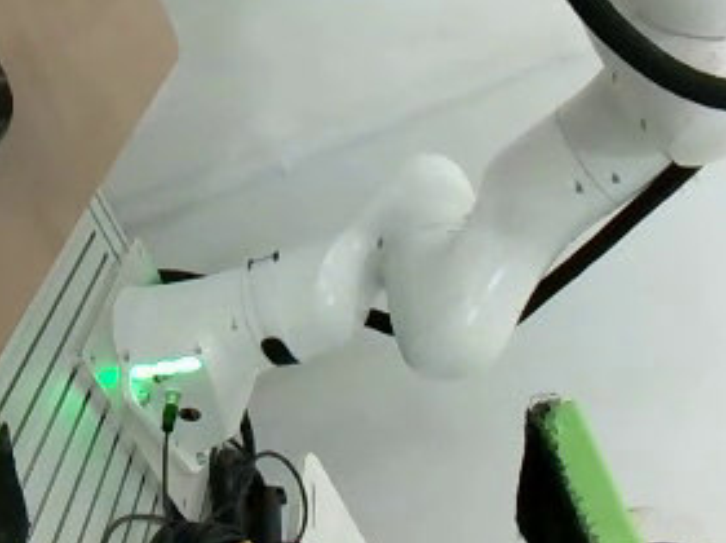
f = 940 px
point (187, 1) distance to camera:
163.0 cm.
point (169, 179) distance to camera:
179.9 cm.
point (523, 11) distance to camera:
163.0 cm.
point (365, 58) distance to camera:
169.1 cm.
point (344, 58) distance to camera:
169.2 cm.
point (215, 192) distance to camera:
182.0 cm.
